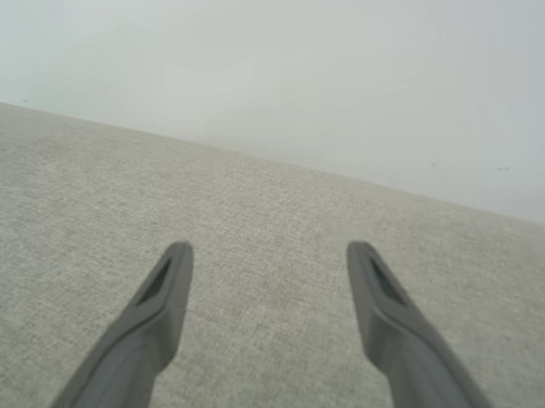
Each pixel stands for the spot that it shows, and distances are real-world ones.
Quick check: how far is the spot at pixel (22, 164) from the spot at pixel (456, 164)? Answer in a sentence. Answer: The vector from the spot at pixel (22, 164) to the spot at pixel (456, 164) has a length of 41.4 centimeters.
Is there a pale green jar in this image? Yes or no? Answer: no
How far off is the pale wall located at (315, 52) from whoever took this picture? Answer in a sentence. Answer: The range from the camera to the pale wall located at (315, 52) is 45.1 centimeters.
